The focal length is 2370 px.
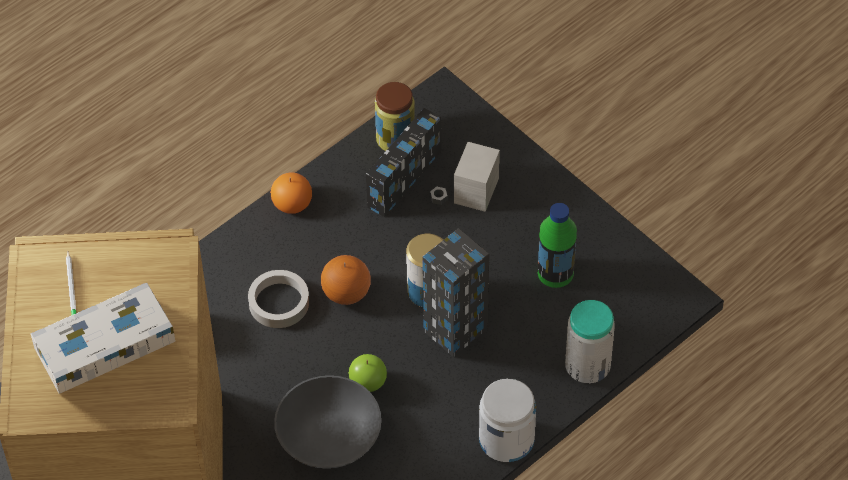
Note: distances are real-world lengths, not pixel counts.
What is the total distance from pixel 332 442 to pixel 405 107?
1.948 feet

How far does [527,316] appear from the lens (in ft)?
12.525

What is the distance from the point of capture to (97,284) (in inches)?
131.27

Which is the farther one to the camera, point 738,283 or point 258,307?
point 738,283

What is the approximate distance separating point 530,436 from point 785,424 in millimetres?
1271

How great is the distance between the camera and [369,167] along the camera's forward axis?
399.5 cm

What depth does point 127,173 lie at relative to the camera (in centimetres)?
514.7

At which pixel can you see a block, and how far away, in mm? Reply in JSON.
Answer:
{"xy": [476, 176], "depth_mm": 3884}

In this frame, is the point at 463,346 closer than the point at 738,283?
Yes

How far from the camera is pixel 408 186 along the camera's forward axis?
3.960m

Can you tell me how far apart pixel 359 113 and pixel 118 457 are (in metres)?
2.083

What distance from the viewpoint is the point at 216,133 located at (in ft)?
17.088

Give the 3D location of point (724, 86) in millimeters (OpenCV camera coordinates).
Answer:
(667, -341, 5270)

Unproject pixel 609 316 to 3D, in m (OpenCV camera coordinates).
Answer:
(0.285, 0.118, 3.648)

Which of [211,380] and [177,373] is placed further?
[211,380]

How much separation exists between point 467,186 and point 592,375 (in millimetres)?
400

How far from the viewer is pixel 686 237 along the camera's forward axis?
5033 millimetres

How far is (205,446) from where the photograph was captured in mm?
3332
